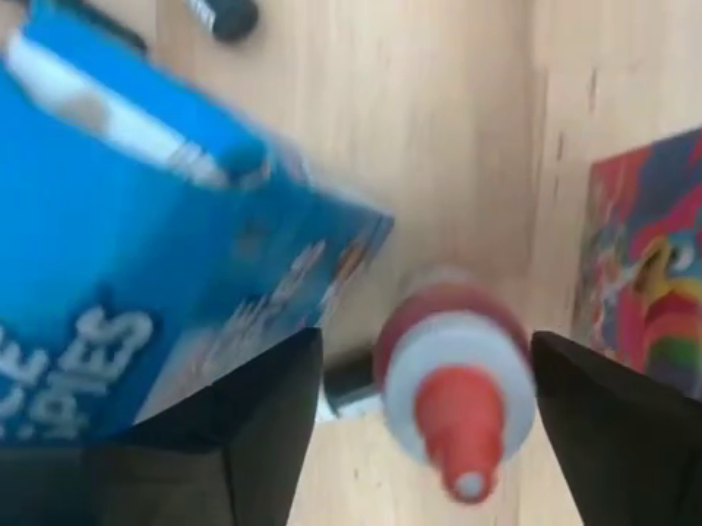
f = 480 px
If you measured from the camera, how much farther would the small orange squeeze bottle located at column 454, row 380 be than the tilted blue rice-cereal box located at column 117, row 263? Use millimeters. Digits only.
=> 27
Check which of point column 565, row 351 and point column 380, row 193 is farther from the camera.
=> point column 380, row 193
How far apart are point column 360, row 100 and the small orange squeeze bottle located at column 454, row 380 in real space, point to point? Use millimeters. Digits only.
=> 123
